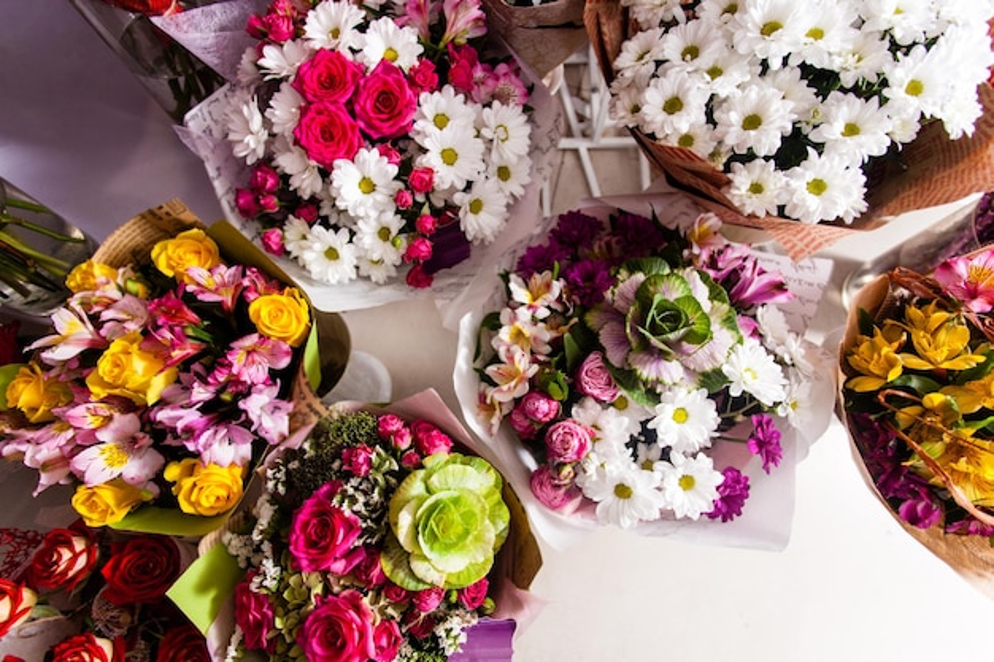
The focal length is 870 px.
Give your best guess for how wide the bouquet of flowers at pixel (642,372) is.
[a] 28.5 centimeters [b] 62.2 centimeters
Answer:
[a]
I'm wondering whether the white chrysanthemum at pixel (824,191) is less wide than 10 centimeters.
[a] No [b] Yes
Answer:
[b]
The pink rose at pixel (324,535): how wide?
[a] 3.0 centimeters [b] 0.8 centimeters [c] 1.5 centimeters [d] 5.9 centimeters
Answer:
[d]
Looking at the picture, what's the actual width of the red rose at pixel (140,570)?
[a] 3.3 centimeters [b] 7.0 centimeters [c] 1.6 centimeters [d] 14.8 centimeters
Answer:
[b]
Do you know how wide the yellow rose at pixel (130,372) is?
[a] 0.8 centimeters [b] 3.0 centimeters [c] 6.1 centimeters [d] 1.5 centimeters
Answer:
[c]
